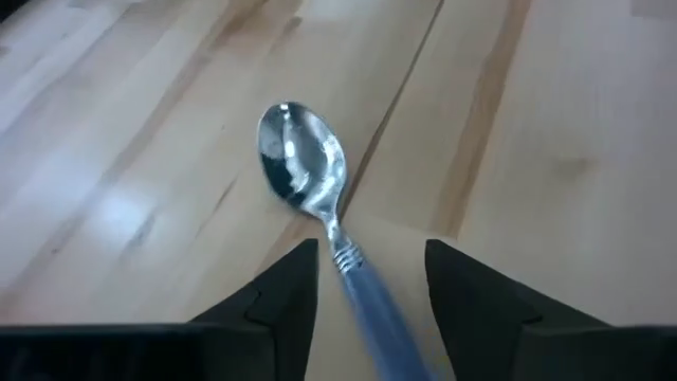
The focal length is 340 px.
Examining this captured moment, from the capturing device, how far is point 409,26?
0.613 feet

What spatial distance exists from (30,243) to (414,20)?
227 millimetres

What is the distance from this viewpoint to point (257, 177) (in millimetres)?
157

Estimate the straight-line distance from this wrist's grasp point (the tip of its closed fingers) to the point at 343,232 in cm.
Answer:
2.6

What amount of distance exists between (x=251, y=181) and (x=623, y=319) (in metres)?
0.14

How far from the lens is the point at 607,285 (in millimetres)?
108

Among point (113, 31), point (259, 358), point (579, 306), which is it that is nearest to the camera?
point (259, 358)

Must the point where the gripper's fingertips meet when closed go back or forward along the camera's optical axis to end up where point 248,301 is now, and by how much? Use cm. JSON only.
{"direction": "back", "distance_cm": 4.4}

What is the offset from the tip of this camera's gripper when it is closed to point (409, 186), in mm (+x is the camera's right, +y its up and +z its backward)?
(18, 22, -30)

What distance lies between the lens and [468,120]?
149mm

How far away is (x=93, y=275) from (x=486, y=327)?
159mm

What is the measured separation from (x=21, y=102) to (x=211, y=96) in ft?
0.47

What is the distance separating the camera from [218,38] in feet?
0.71

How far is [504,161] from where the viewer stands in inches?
5.37

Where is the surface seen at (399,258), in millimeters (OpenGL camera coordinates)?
(21, -24, -126)

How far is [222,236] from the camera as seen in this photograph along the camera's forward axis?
0.14 meters

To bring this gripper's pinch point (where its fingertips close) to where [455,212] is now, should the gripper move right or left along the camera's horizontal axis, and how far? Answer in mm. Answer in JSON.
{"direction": "right", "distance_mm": 33}

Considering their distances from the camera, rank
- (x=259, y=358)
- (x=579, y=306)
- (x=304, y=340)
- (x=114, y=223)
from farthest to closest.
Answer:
1. (x=114, y=223)
2. (x=579, y=306)
3. (x=304, y=340)
4. (x=259, y=358)

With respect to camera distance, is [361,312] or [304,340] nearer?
[304,340]

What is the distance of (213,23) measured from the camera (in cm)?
22.7

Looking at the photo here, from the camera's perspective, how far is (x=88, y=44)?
246 mm

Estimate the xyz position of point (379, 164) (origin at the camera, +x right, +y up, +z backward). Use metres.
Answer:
(0.016, 0.012, -0.147)

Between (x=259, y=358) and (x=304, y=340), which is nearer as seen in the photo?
(x=259, y=358)

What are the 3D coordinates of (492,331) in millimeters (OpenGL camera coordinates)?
(30, -28, -68)

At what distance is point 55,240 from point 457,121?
19.6 centimetres

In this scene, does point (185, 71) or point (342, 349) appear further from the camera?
point (185, 71)

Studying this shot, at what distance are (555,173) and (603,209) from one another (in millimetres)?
20
